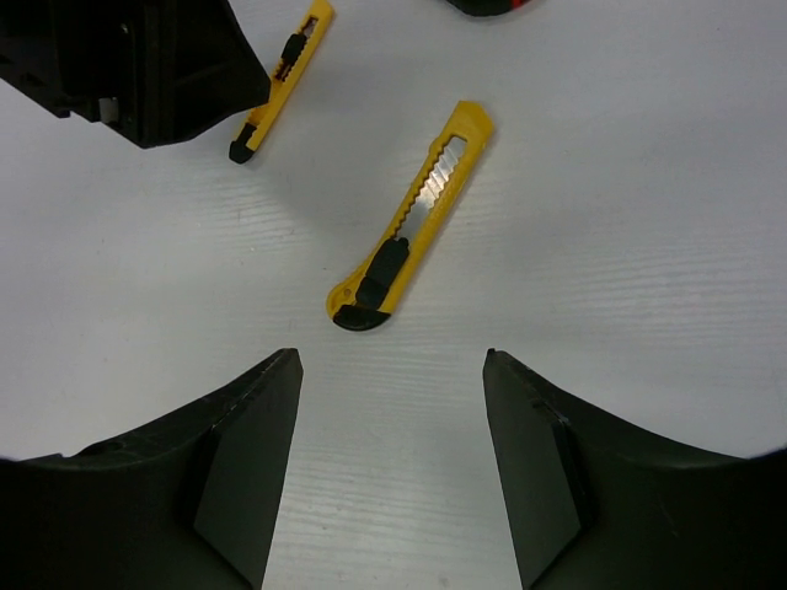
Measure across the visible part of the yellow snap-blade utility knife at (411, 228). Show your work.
True size ≈ 12.3 cm
Edges: (344, 327), (488, 116)
Size in pixels = sqrt((488 - 344)^2 + (327 - 116)^2) = 255 px
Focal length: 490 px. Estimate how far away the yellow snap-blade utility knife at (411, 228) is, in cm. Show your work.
Distance = focal length * true size / size in pixels = 490 * 12.3 / 255 = 23.6 cm
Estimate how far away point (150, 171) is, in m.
0.293
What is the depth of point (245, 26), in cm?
28.0
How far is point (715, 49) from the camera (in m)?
0.209
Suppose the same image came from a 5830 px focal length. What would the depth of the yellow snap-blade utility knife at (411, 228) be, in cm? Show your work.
Distance = focal length * true size / size in pixels = 5830 * 12.3 / 255 = 281.2 cm
